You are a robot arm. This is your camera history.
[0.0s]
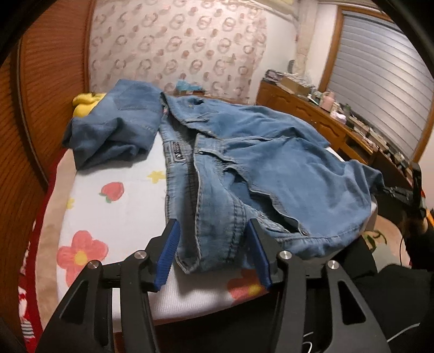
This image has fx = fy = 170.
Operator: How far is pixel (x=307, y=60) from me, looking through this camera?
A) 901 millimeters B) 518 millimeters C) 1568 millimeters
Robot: C
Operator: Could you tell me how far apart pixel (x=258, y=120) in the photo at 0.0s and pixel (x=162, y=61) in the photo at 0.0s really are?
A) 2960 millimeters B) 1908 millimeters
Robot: B
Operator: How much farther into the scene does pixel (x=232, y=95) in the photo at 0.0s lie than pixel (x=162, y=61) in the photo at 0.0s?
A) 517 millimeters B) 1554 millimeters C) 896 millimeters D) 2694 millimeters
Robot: A
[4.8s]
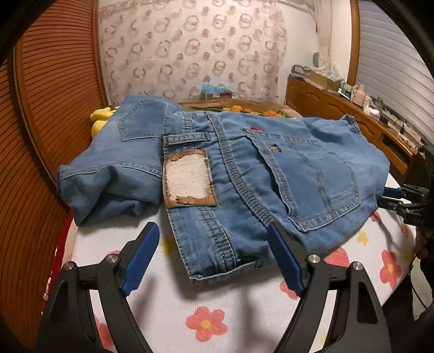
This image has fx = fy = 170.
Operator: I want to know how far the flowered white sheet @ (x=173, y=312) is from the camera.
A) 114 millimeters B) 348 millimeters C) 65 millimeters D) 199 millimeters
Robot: A
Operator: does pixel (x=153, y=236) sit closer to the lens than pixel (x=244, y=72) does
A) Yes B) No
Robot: A
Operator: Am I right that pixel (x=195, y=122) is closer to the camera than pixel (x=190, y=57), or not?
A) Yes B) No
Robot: A
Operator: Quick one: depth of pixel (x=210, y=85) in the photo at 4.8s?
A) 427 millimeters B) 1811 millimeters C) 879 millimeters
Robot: B
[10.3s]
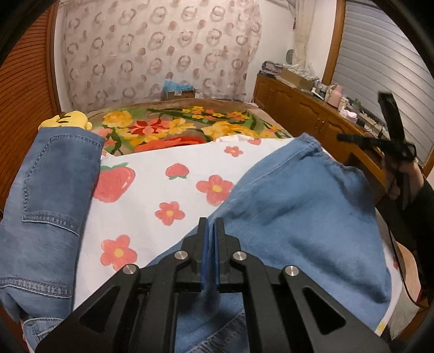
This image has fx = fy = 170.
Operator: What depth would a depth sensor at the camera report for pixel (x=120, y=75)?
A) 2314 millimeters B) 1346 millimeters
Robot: B
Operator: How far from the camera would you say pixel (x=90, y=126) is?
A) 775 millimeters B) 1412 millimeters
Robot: A
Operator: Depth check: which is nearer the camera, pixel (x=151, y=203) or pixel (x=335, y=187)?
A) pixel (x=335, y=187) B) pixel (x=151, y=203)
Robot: B
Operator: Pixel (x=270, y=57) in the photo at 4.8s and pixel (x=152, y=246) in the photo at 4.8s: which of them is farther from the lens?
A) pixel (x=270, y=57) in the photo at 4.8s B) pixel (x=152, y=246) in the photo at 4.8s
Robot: A
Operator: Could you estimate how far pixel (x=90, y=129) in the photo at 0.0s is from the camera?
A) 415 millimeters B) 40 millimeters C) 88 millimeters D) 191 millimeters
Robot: D
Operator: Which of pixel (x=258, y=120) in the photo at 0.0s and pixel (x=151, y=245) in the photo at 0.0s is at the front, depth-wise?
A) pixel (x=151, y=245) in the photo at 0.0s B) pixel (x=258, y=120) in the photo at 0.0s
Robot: A
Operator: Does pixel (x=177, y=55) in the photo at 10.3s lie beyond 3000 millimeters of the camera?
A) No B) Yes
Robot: A
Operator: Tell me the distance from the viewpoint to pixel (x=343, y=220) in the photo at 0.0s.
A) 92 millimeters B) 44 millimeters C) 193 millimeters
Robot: C
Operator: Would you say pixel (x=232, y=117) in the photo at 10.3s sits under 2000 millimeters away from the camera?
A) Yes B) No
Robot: A
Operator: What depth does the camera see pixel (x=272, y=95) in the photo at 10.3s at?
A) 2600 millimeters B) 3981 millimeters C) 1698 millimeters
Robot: C
